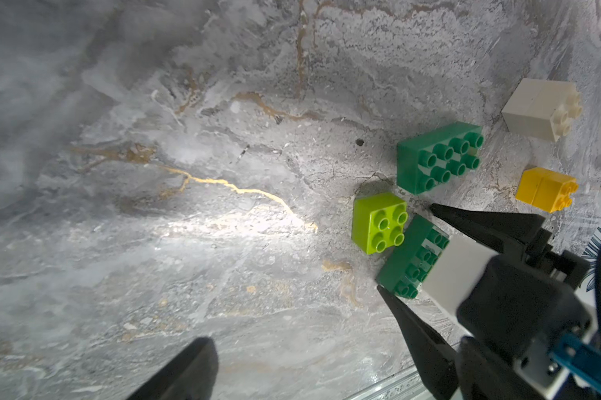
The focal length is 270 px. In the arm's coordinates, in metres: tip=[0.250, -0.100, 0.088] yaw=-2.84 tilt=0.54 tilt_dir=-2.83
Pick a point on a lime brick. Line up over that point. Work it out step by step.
Lime brick: pixel (380, 215)
Where the gripper would land: (269, 244)
Offset right in the image ≈ 0.065 m
Offset up in the image ≈ 0.009 m
Image right, in the arm's axes = (cos(yaw), sin(yaw)) = (cos(-2.84), sin(-2.84)) = (-0.955, -0.297)
Image up, in the arm's axes = (-sin(yaw), cos(yaw)) = (0.297, -0.955)
Move = offset right × image right + offset up × image up = 0.065 × (-0.955, -0.297) + 0.009 × (0.297, -0.955) = (-0.059, -0.028) m
Target = tip + move = (0.250, -0.100) + (-0.059, -0.028) = (0.191, -0.128) m
Length of the move = √((-0.059)² + (-0.028)²) = 0.065 m
Lined up already (within 0.02 m)? 0.065 ≥ 0.02, so no
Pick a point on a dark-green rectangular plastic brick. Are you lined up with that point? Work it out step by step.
Dark-green rectangular plastic brick: pixel (406, 268)
Where the gripper would land: (269, 244)
Offset right in the image ≈ 0.099 m
Offset up in the image ≈ -0.046 m
Image right, in the arm's axes = (cos(yaw), sin(yaw)) = (cos(-2.84), sin(-2.84)) = (-0.955, -0.297)
Image up, in the arm's axes = (-sin(yaw), cos(yaw)) = (0.297, -0.955)
Move = offset right × image right + offset up × image up = 0.099 × (-0.955, -0.297) + (-0.046) × (0.297, -0.955) = (-0.108, 0.015) m
Target = tip + move = (0.250, -0.100) + (-0.108, 0.015) = (0.142, -0.085) m
Length of the move = √((-0.108)² + 0.015²) = 0.109 m
Lined up (within 0.02 m)? 0.109 ≥ 0.02, so no
